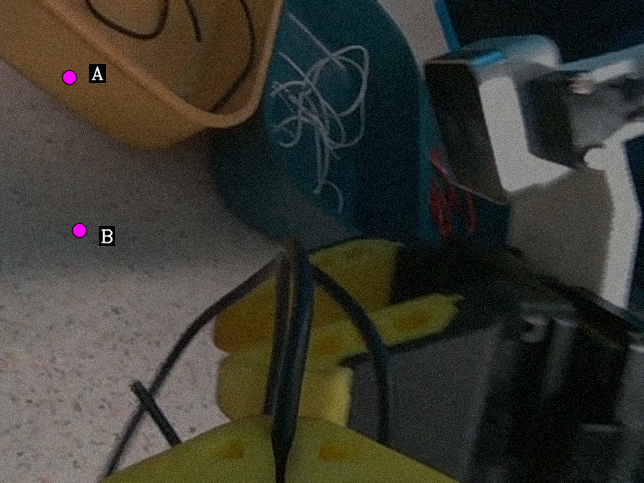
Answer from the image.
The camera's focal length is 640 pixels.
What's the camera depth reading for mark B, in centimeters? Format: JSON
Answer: {"result_cm": 31.1}
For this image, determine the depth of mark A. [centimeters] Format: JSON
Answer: {"result_cm": 29.8}
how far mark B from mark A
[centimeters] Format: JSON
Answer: {"result_cm": 7.6}
